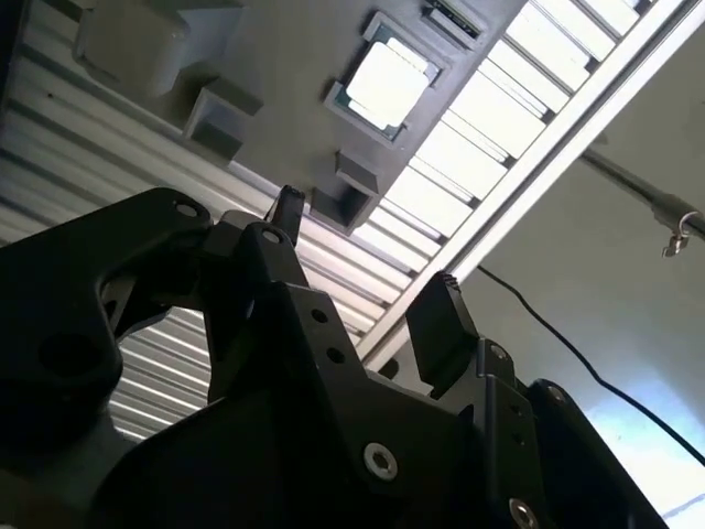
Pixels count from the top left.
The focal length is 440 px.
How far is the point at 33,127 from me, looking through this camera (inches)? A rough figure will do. 12 inches.
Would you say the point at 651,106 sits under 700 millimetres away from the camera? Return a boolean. False
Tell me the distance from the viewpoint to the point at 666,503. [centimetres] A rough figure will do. 212 centimetres from the camera.
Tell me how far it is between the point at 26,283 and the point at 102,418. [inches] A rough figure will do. I get 1 inch.
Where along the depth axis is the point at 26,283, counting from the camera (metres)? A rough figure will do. The point at 26,283 sits about 0.07 metres away.
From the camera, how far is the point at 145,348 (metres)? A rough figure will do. Around 0.42 metres.
